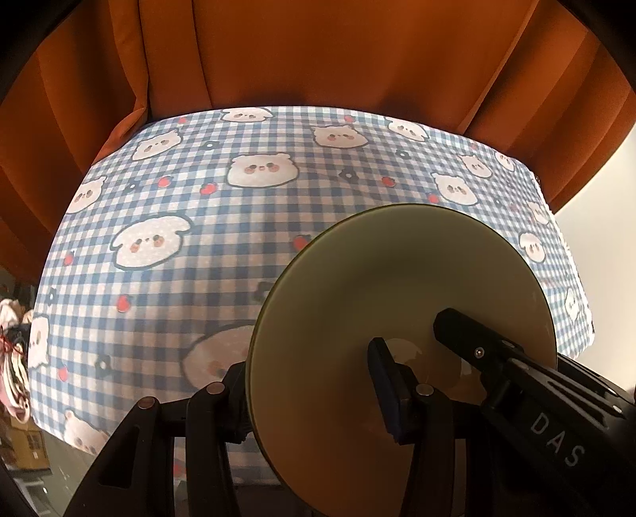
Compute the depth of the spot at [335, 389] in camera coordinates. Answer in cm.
10.0
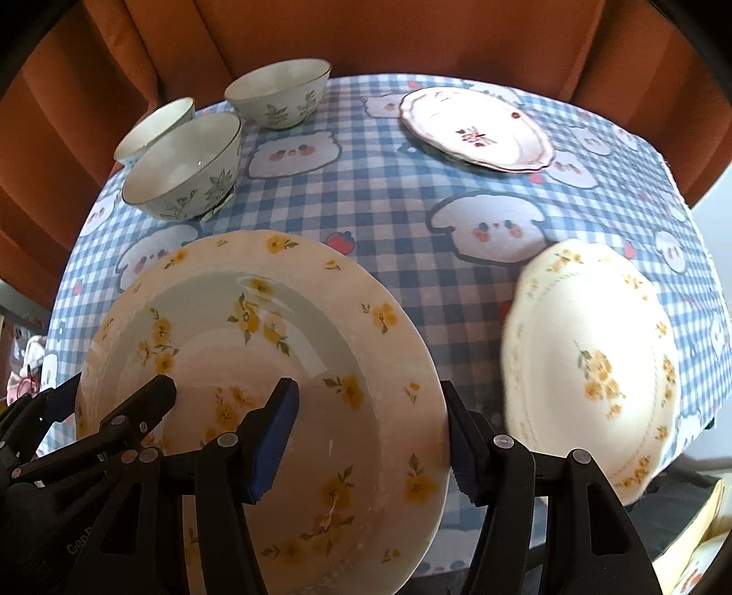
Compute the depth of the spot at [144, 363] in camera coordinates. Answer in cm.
12.4
